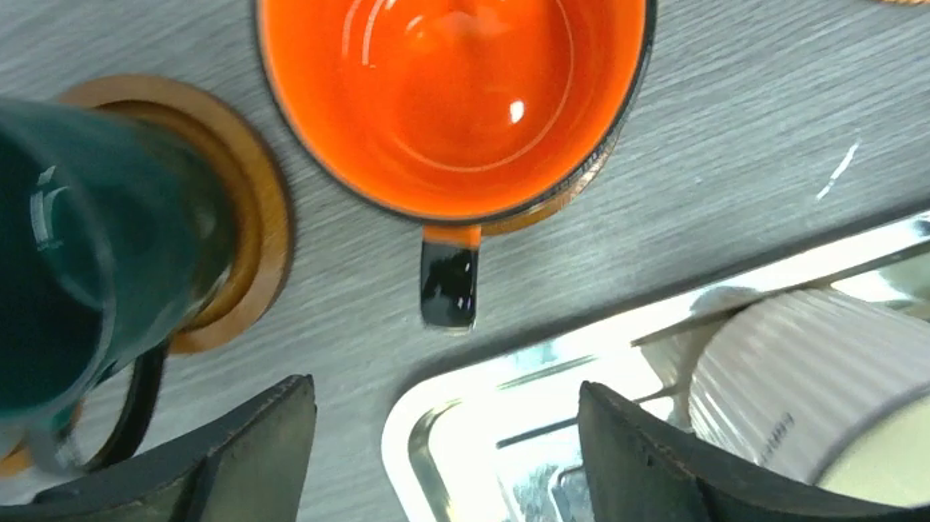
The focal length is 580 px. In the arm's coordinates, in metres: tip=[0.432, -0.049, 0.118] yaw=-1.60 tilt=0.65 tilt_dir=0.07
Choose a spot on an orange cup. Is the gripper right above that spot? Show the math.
Orange cup: at (456, 96)
Going straight down, the gripper lands at: (464, 313)
Offset right in the image ≈ -0.003 m
Offset up in the image ≈ 0.083 m
Image right, in the arm's axes = (cos(yaw), sin(yaw)) = (cos(-1.60), sin(-1.60)) = (-0.029, -1.000)
Image up, in the arm's axes = (-sin(yaw), cos(yaw)) = (1.000, -0.029)
Move = offset right · image right + offset up · image up = -0.003 · (-0.029, -1.000) + 0.083 · (1.000, -0.029) = (0.083, 0.001) m
New position = tip + move = (0.432, -0.049) + (0.083, 0.001) = (0.515, -0.048) m
Length of the move = √(0.083² + 0.001²) = 0.083 m
Lined up (within 0.02 m)? 0.083 ≥ 0.02, so no
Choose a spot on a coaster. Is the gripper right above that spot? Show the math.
Coaster: at (144, 96)
Going straight down, the gripper lands at: (464, 313)
Offset right in the image ≈ -0.117 m
Offset up in the image ≈ 0.084 m
Image right, in the arm's axes = (cos(yaw), sin(yaw)) = (cos(-1.60), sin(-1.60)) = (-0.029, -1.000)
Image up, in the arm's axes = (-sin(yaw), cos(yaw)) = (1.000, -0.029)
Move = offset right · image right + offset up · image up = -0.117 · (-0.029, -1.000) + 0.084 · (1.000, -0.029) = (0.087, 0.115) m
New position = tip + move = (0.432, -0.049) + (0.087, 0.115) = (0.519, 0.066) m
Length of the move = √(0.087² + 0.115²) = 0.144 m
Lined up (within 0.02 m)? 0.144 ≥ 0.02, so no
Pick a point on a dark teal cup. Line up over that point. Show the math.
Dark teal cup: at (11, 297)
Going straight down, the gripper lands at: (464, 313)
Offset right in the image ≈ -0.151 m
Offset up in the image ≈ 0.015 m
Image right, in the arm's axes = (cos(yaw), sin(yaw)) = (cos(-1.60), sin(-1.60)) = (-0.029, -1.000)
Image up, in the arm's axes = (-sin(yaw), cos(yaw)) = (1.000, -0.029)
Move = offset right · image right + offset up · image up = -0.151 · (-0.029, -1.000) + 0.015 · (1.000, -0.029) = (0.019, 0.151) m
New position = tip + move = (0.432, -0.049) + (0.019, 0.151) = (0.451, 0.102) m
Length of the move = √(0.019² + 0.151²) = 0.152 m
Lined up to begin with (within 0.02 m)? 0.152 ≥ 0.02, so no
